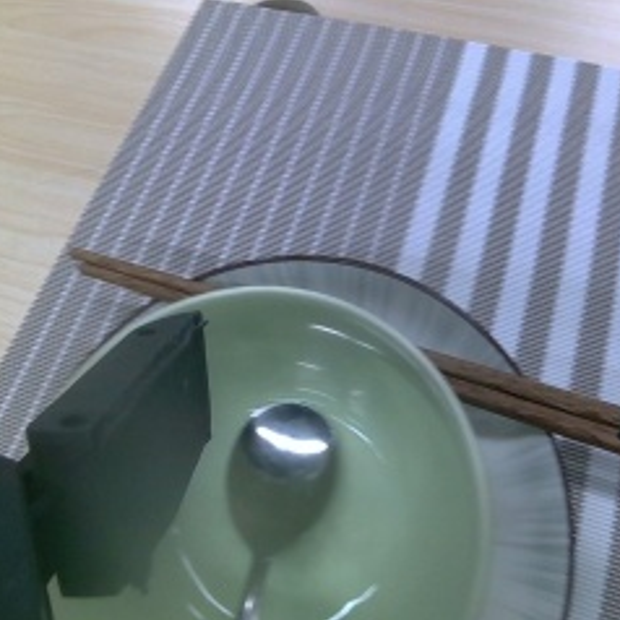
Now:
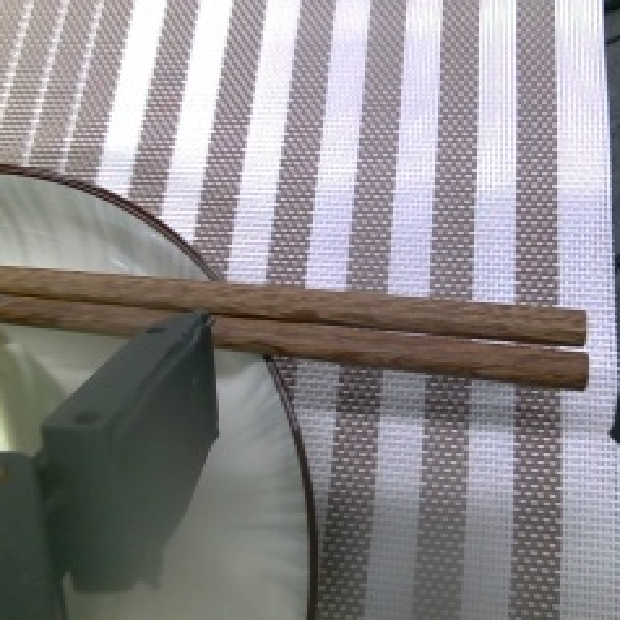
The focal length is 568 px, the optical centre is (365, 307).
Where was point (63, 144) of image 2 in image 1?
[371, 245]
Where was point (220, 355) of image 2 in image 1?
[498, 420]
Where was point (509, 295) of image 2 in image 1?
out of view
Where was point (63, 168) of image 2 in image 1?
[369, 262]
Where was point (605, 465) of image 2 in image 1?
out of view
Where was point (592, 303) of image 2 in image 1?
out of view
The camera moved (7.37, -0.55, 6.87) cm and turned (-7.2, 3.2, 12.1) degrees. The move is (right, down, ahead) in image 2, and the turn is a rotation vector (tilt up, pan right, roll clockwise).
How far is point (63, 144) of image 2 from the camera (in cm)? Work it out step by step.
In image 1: (371, 245)
Lens distortion: small
Corrected for the turn = (371, 245) rotated by (7.2, -3.2, -12.1) degrees = (318, 175)
Parallax in x = 318 - 63 = 255 px
Pixels from centre = 318 - 365 = -47 px
Depth = (focal length * move right - pixels from centre * move ahead) / parallax = (568 * 7.37 - (-47) * 6.87) / 255 = (4186.16 - (-322.89)) / 255 = 4509.05 / 255 = 17.7 cm
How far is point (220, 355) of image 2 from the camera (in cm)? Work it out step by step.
In image 1: (498, 420)
Lens distortion: small
Corrected for the turn = (498, 420) rotated by (7.2, -3.2, -12.1) degrees = (476, 321)
Parallax in x = 476 - 220 = 256 px
Pixels from centre = 476 - 365 = 111 px
Depth = (focal length * move right - pixels from centre * move ahead) / parallax = (568 * 7.37 - 111 * 6.87) / 256 = (4186.16 - 762.57) / 256 = 3423.59 / 256 = 13.4 cm
